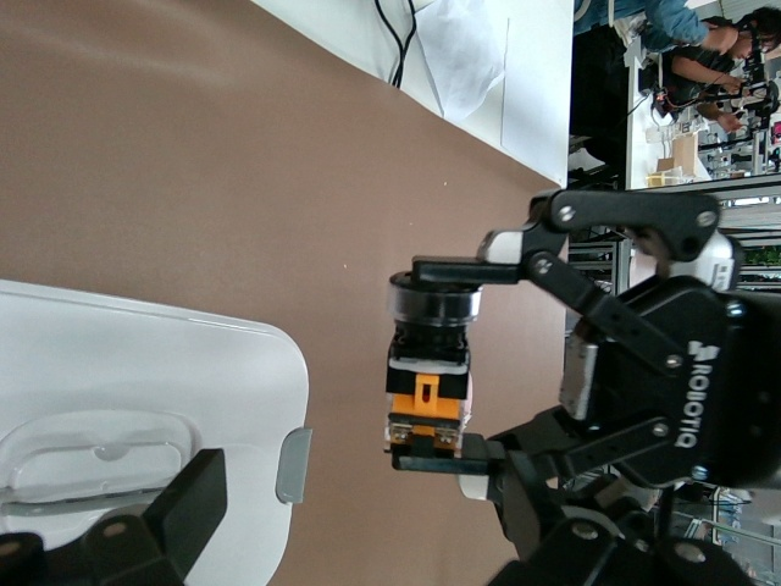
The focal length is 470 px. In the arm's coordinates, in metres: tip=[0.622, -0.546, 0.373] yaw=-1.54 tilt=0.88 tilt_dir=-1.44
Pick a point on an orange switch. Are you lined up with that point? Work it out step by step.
Orange switch: pixel (427, 368)
Spot straight below the gripper: (118, 395)
Gap right in the picture ≈ 0.026 m
Gap up in the picture ≈ 0.035 m
Picture right, in the arm's axes = (cos(yaw), sin(yaw)) = (cos(-1.54), sin(-1.54)) = (0.031, -1.000)
Picture up, in the arm's axes = (-sin(yaw), cos(yaw)) = (1.000, 0.031)
Move = gap right · picture right + gap up · picture up = 0.026 · (0.031, -1.000) + 0.035 · (1.000, 0.031) = (0.036, -0.025) m
New position = tip + move = (0.622, -0.546) + (0.036, -0.025) = (0.658, -0.571) m
Distance to move = √(0.036² + (-0.025)²) = 0.044 m
Lined up (within 0.02 m)? 0.044 ≥ 0.02, so no
